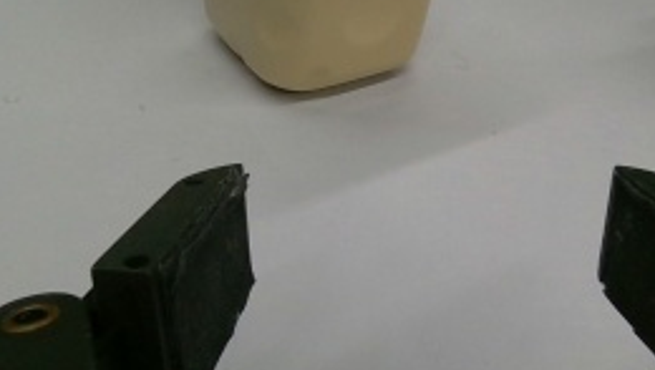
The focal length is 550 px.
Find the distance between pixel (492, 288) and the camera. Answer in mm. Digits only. 178
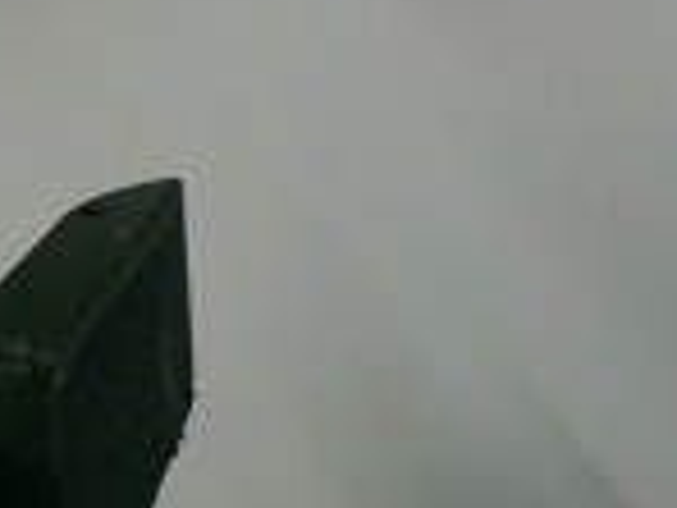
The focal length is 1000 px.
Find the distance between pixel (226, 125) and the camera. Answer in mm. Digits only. 190
